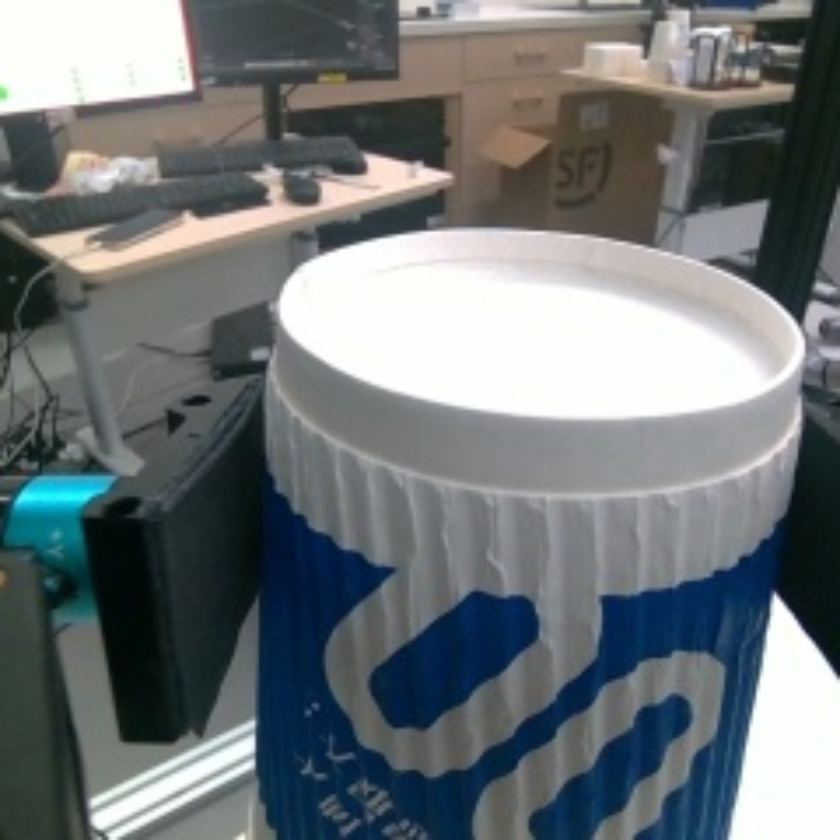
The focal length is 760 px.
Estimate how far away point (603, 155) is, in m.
2.453
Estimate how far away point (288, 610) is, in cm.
8.4
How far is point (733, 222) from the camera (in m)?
2.255
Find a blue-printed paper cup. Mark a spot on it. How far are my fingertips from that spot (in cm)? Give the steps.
Where the fingertips would meet: at (506, 469), depth ≈ 11.4 cm
Blue-printed paper cup: at (537, 404), depth ≈ 6.9 cm
Ahead = object depth - fingertip depth = 6.9 - 11.4 = -4.5 cm
Right of the fingertips ≈ -0.1 cm
Down from the fingertips ≈ -0.9 cm
Total distance = √(ahead² + right² + down²) = √((-4.5)² + (-0.1)² + (-0.9)²) = 4.6 cm
